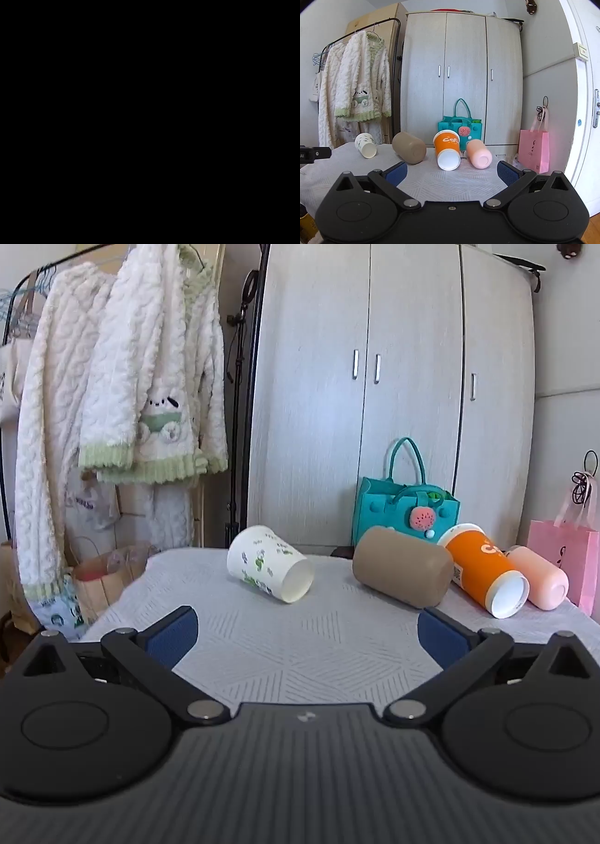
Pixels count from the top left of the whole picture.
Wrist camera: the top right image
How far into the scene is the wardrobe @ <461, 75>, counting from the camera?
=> It's 1051 mm away.
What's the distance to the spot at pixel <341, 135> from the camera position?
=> It's about 1230 mm away.
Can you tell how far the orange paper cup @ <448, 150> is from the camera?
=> About 349 mm.
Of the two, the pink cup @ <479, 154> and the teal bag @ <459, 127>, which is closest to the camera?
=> The pink cup, by the look of it.
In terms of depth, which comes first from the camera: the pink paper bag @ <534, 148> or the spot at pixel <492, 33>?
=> It's the pink paper bag @ <534, 148>.
